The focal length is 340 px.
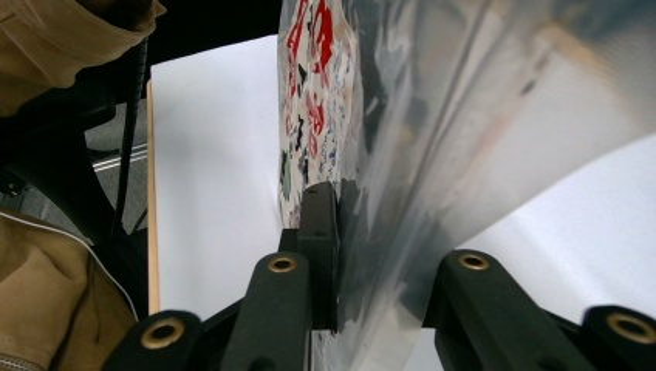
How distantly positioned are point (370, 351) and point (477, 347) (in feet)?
0.102

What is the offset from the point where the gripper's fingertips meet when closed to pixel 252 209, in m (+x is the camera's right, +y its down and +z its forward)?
(-0.078, 0.016, 0.202)

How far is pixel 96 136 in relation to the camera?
4.676 feet

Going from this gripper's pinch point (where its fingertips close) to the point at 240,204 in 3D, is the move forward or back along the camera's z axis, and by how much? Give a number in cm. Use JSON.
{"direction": "forward", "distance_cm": 20.7}

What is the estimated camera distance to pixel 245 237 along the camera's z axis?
0.973 ft

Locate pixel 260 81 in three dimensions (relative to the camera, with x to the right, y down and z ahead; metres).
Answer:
(-0.087, -0.136, 0.438)

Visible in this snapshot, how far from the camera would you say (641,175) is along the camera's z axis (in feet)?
0.989

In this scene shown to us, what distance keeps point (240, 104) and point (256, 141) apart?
73mm

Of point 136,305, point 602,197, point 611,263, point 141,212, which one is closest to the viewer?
point 611,263

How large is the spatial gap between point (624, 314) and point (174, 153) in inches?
15.23

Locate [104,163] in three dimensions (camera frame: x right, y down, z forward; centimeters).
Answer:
(-88.5, -8.9, 132.6)

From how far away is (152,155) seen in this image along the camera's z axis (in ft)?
1.244

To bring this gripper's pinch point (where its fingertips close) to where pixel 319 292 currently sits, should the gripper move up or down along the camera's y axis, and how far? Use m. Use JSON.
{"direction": "down", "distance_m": 0.018}

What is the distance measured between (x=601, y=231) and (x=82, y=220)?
0.620 m

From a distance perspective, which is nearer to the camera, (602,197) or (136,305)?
(602,197)

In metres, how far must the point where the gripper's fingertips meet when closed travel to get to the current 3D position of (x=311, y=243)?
0.037

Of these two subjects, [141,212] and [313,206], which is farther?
[141,212]

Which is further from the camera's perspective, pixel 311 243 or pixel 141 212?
pixel 141 212

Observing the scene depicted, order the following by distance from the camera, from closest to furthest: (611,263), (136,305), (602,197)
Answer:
(611,263) < (602,197) < (136,305)

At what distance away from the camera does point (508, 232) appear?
0.911ft

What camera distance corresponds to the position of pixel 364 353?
0.265ft

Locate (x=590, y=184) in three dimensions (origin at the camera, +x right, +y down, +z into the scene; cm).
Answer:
(23.6, -0.1, 30.0)

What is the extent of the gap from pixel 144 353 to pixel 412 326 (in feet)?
0.186

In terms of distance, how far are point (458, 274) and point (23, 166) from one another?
1.657ft

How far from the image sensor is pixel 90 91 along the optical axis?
403 millimetres

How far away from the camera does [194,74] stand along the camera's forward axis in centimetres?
46.3

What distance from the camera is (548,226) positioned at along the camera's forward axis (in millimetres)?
278
